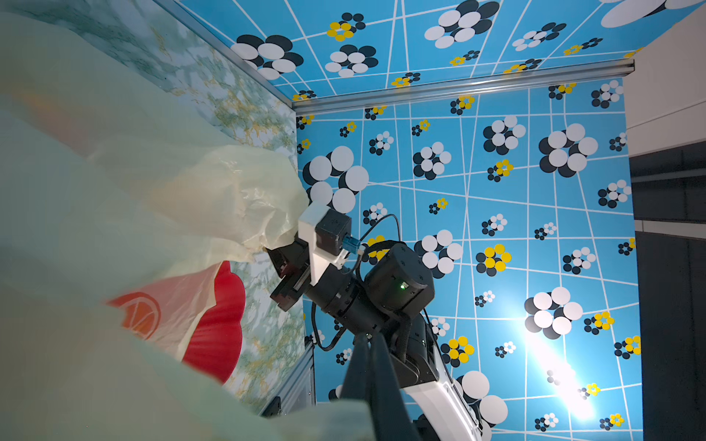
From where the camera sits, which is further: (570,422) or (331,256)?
(570,422)

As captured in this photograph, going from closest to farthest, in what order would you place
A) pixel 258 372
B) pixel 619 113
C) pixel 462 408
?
1. pixel 462 408
2. pixel 258 372
3. pixel 619 113

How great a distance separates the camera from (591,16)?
49.1 cm

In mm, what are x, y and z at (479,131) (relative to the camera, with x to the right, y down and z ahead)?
(326, -201, 729)

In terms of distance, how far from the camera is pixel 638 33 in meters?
0.545

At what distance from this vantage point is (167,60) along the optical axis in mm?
362

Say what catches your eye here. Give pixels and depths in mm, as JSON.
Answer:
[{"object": "red flower-shaped plate", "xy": [221, 324], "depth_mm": 412}]

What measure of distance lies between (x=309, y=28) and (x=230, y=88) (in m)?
0.192

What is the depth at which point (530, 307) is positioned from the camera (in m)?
0.710

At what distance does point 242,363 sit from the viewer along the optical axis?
0.491 metres

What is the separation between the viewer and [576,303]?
68.5 cm

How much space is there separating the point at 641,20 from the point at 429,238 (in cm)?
63.8

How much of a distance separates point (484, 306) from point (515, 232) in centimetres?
22.3

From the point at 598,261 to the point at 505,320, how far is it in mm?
287

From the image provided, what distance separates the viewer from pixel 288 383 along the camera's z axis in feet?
2.160

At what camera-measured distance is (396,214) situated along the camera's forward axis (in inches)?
30.53

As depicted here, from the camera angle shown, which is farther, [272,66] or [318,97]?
[318,97]

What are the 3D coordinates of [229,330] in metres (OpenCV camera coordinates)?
(-0.234, 0.198, 0.415)
